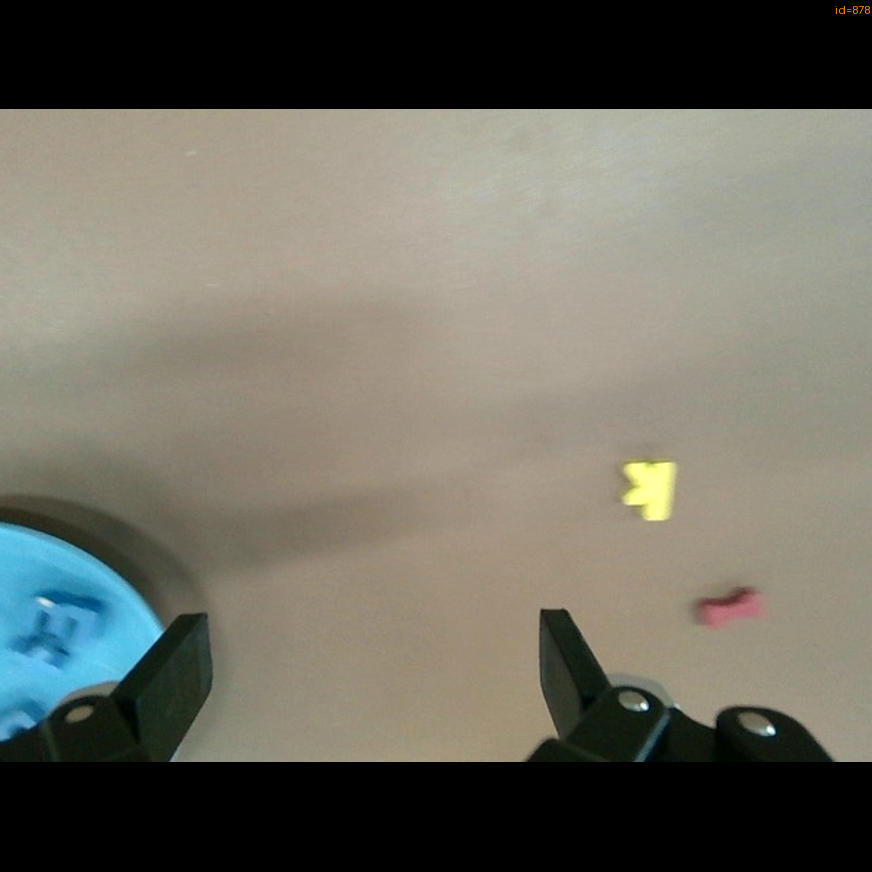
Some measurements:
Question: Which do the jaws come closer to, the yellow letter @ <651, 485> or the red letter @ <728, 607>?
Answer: the yellow letter

